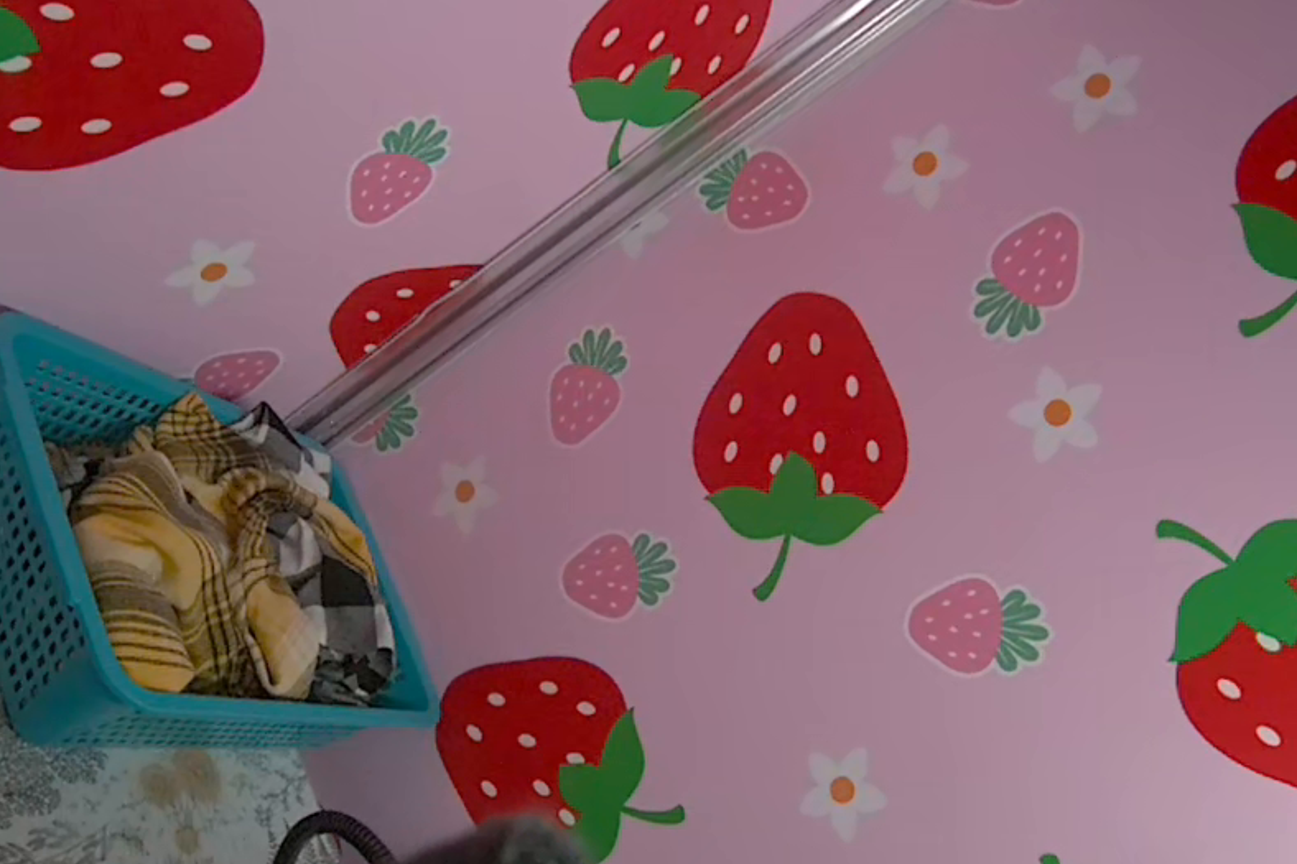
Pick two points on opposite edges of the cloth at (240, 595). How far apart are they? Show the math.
Real size ≈ 21.6 cm
Edges: (174, 408), (276, 696)
Size in pixels = √((276 − 174)² + (696 − 408)²) = 306 px
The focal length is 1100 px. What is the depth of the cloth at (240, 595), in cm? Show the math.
Depth = focal length × real size ÷ size in pixels = 1100 × 21.6 ÷ 306 = 77.6 cm
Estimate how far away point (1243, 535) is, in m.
0.75
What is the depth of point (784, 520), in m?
0.85
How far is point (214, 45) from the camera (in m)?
0.62
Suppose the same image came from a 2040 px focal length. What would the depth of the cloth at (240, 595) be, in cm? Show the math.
Depth = focal length × real size ÷ size in pixels = 2040 × 21.6 ÷ 306 = 144.0 cm
